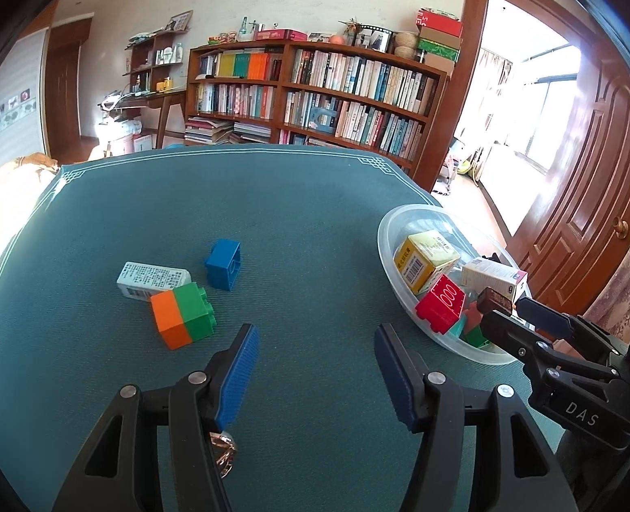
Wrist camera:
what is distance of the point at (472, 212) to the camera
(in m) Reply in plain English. The point at (472, 212) is at a depth of 2.546 meters.
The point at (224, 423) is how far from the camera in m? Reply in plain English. The distance from the camera to the point at (224, 423) is 0.061 meters.
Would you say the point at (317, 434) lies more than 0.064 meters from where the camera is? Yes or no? yes
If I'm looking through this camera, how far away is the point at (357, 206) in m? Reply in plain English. The depth of the point at (357, 206) is 0.349 meters.
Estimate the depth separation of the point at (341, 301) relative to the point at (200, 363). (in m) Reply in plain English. The depth gap between the point at (200, 363) and the farther point at (341, 301) is 0.066 meters.
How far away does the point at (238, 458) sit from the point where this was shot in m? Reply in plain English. The point at (238, 458) has a depth from the camera of 0.113 meters.
